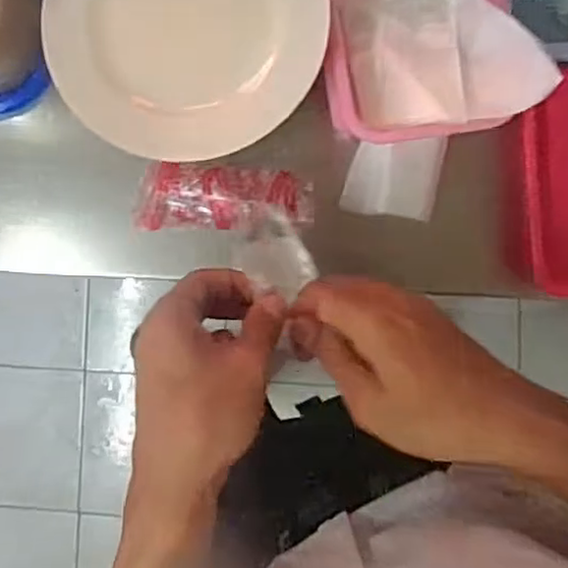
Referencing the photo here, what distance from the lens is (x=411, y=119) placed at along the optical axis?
47.1 cm

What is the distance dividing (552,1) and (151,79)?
0.34 m

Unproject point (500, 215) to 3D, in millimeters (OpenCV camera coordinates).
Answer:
(188, -63, 592)

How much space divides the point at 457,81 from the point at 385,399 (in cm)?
24.7

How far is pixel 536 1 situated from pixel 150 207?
364 mm

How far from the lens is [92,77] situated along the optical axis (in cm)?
43.5

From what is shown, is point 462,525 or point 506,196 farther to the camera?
point 506,196

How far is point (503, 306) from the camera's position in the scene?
1403 millimetres

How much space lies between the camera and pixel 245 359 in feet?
1.14

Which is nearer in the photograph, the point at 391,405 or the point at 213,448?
the point at 213,448

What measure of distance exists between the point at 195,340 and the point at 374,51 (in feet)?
0.94

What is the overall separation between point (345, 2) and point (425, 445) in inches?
13.47

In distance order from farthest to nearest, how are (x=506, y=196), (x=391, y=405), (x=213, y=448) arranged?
1. (x=506, y=196)
2. (x=391, y=405)
3. (x=213, y=448)

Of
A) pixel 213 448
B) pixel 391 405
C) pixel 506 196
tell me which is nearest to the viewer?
pixel 213 448

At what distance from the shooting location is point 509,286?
599mm

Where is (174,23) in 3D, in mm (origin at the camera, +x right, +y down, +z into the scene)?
(-78, -186, 435)

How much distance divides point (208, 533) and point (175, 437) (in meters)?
0.05

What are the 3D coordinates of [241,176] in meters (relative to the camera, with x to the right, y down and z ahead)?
(-0.035, -0.089, 0.522)

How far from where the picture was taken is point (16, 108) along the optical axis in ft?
1.80

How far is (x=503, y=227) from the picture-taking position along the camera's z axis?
59.2 centimetres

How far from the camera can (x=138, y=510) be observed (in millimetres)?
323

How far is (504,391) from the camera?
0.38m
